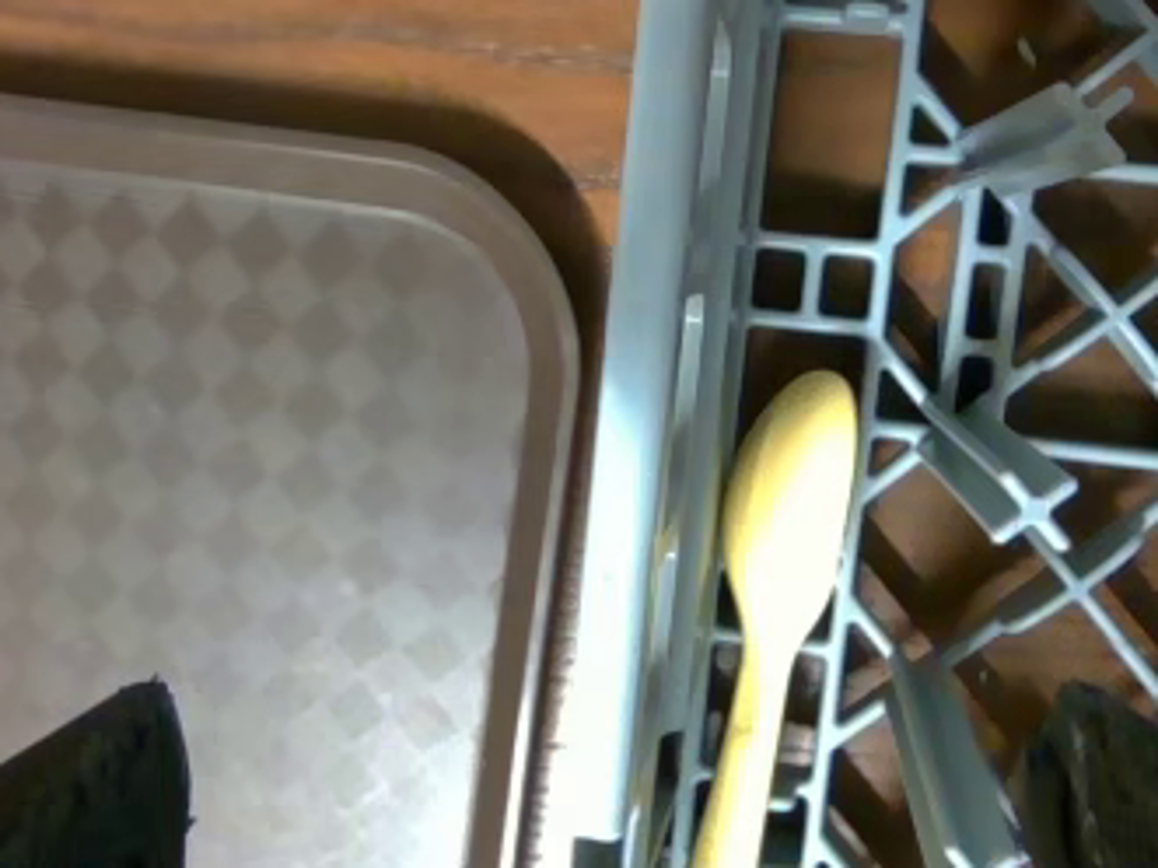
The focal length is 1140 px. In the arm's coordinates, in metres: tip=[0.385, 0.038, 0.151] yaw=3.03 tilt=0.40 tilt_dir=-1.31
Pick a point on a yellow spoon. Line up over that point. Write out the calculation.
Yellow spoon: at (788, 498)
Going straight down, the gripper lands at: (663, 595)
Offset right in the picture: about 0.018 m
Offset up in the picture: about 0.003 m
Picture right, in the arm's axes = (cos(yaw), sin(yaw)) = (cos(3.03), sin(3.03)) = (-0.994, 0.111)
Picture up, in the arm's axes = (-sin(yaw), cos(yaw)) = (-0.111, -0.994)
Move = offset right * picture right + offset up * picture up = 0.018 * (-0.994, 0.111) + 0.003 * (-0.111, -0.994) = (-0.018, -0.001) m
Goal = tip + move = (0.385, 0.038) + (-0.018, -0.001) = (0.367, 0.037) m
Distance to move = sqrt((-0.018)^2 + (-0.001)^2) = 0.018 m
Lined up already (within 0.02 m)? 0.018 < 0.02, so yes
